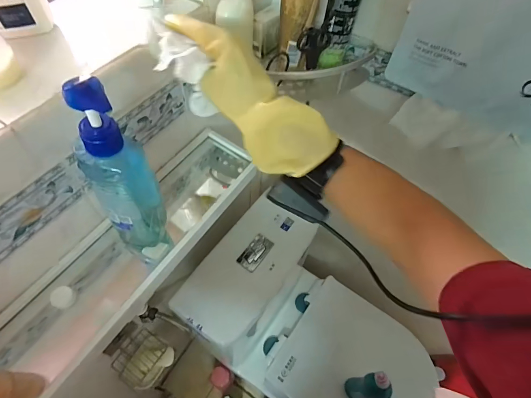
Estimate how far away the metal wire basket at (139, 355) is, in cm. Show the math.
Endpoints: (159, 338), (125, 383)
Actual size: about 13.5 cm
Size in pixels = sqrt((159 - 125)^2 + (383 - 338)^2) = 56 px
Focal length: about 320 px
Distance = focal length * actual size / size in pixels = 320 * 13.5 / 56 = 77.1 cm
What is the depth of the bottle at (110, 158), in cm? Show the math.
Endpoints: (65, 81), (164, 256)
Actual size: about 23.3 cm
Size in pixels = sqrt((164 - 65)^2 + (256 - 81)^2) = 201 px
Distance = focal length * actual size / size in pixels = 320 * 23.3 / 201 = 37.1 cm
